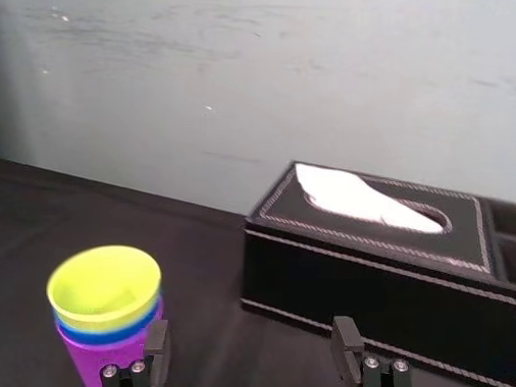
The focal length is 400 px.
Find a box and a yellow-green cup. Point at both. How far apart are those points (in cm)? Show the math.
Box: pixel (453, 299), depth ~ 26.6 cm
Yellow-green cup: pixel (104, 288), depth ~ 26.5 cm
Difference in the image plane ~ 23.2 cm
Depth difference = 26.6 - 26.5 = 0.1 cm
Total distance = sqrt(difference in the image plane**2 + depth difference**2) = sqrt(23.2**2 + 0.1**2) = 23.2 cm
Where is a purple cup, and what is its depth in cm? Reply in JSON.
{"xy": [91, 357], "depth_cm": 22.6}
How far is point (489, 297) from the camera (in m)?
0.254
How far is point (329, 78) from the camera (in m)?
0.625
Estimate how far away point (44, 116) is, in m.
0.927
